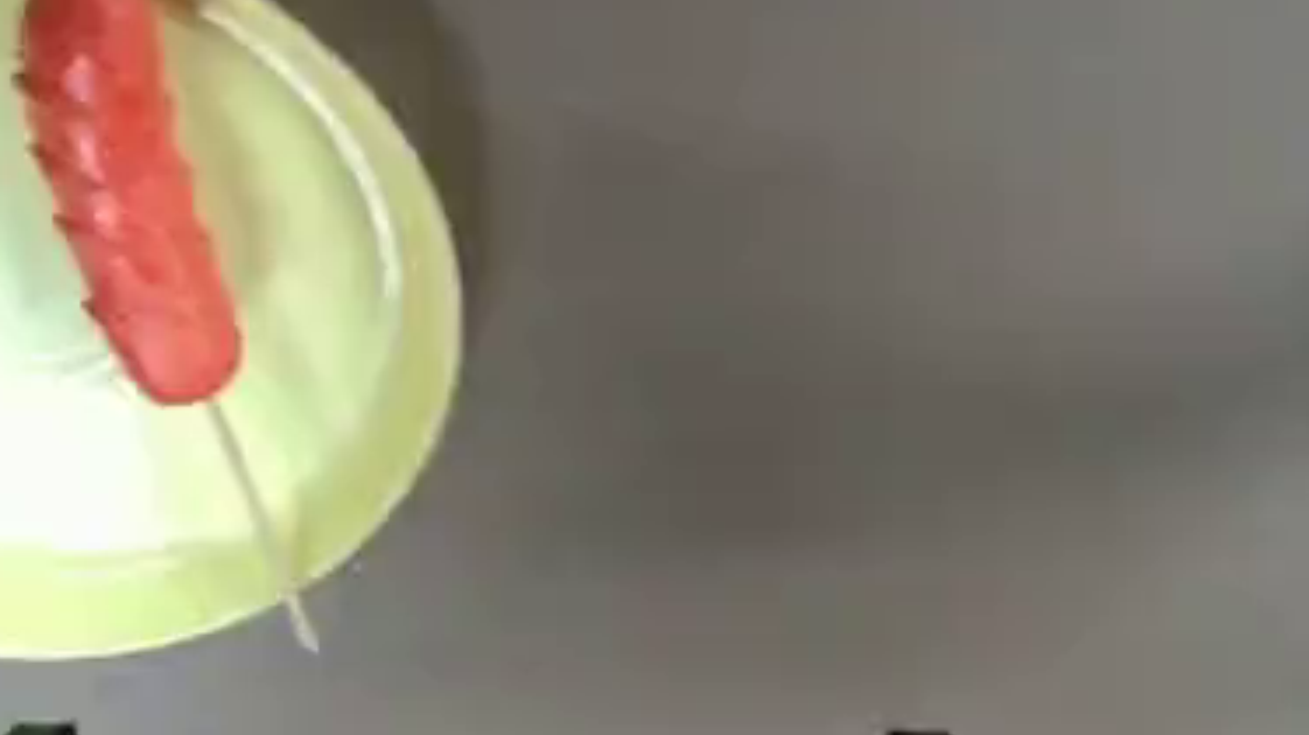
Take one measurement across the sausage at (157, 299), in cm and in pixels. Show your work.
True size ≈ 2.8 cm
Opposite edges: (91, 315), (228, 284)
Size in the image = √((228 − 91)² + (315 − 284)²) = 140 px
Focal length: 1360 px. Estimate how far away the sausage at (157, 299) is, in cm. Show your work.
Depth = focal length × true size ÷ size in the image = 1360 × 2.8 ÷ 140 = 27.2 cm
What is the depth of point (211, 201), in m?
0.289
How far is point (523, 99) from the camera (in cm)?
29.0
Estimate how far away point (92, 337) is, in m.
0.304
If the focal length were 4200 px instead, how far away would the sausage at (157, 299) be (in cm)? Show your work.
Depth = focal length × true size ÷ size in the image = 4200 × 2.8 ÷ 140 = 84.0 cm
